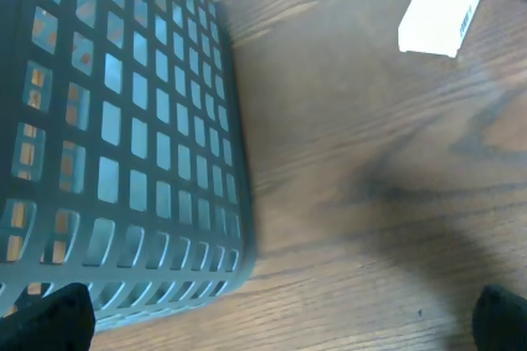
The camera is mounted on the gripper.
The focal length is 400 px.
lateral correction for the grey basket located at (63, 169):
left
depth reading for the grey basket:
187 mm
